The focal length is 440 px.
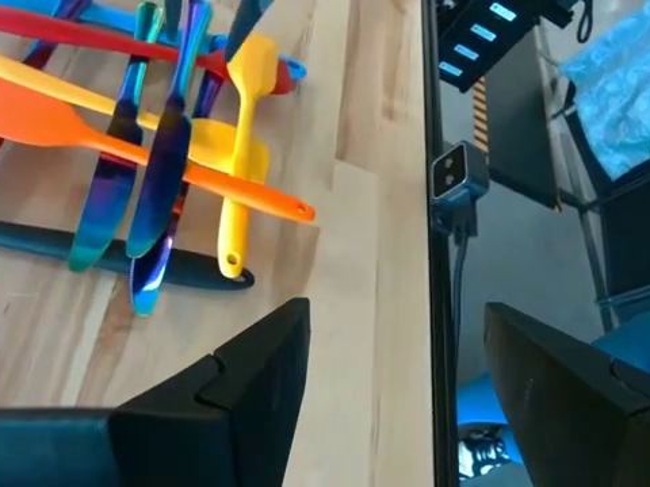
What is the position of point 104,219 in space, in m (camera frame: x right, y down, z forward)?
(-0.118, -0.013, 0.242)

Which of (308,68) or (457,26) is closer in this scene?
(308,68)

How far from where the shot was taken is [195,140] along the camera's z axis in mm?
300

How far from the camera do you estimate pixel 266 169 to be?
0.318 meters

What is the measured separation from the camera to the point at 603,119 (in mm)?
2072

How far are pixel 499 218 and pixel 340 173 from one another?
162.2cm

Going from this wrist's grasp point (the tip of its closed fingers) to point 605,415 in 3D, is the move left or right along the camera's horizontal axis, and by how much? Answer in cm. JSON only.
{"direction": "right", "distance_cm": 2.2}

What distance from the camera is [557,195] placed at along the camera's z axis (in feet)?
6.672

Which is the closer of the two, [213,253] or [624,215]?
[213,253]

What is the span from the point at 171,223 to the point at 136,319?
0.198 ft

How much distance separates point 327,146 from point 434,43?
9.62 inches

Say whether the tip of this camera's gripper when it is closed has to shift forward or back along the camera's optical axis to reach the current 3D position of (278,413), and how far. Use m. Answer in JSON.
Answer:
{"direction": "back", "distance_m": 0.028}

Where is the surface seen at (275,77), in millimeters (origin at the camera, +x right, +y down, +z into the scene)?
(-39, -131, 349)

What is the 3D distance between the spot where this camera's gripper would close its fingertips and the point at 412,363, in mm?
237

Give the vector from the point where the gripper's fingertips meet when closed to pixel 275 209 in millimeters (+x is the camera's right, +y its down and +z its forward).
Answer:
(-49, -42, 176)

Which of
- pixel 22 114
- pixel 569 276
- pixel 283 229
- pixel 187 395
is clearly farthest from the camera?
pixel 569 276

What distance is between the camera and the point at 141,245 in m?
0.249

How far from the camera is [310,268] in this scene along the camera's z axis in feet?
1.069

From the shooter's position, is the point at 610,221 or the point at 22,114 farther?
the point at 610,221

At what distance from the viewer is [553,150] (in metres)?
2.192

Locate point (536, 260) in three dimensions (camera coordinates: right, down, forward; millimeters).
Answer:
(909, 73, 1822)

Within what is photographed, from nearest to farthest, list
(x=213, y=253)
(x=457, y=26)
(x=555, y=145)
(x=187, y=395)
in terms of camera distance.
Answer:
(x=187, y=395) < (x=213, y=253) < (x=457, y=26) < (x=555, y=145)

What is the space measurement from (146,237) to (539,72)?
276.7 centimetres

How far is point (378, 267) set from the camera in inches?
13.83

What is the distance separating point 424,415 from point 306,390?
0.094 meters

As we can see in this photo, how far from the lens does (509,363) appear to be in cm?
8.7

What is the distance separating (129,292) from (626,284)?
2125mm
